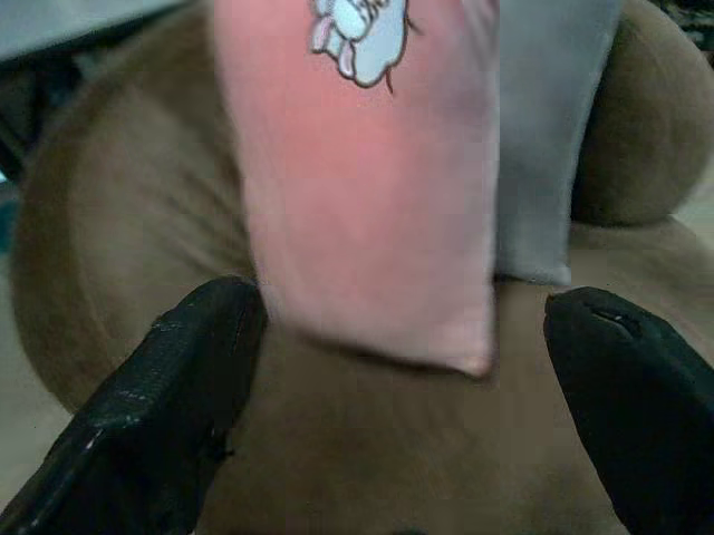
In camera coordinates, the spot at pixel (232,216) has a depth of 58.0 cm.
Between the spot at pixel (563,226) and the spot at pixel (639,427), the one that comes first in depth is the spot at pixel (639,427).
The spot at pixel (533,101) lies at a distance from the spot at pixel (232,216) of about 37.9 cm.
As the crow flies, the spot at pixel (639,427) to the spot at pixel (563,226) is 53.9 cm.
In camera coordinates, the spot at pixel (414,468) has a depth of 47.2 cm.
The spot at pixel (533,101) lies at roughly 47.8 cm from the camera.
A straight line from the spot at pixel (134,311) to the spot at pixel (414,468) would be 33.1 cm long.
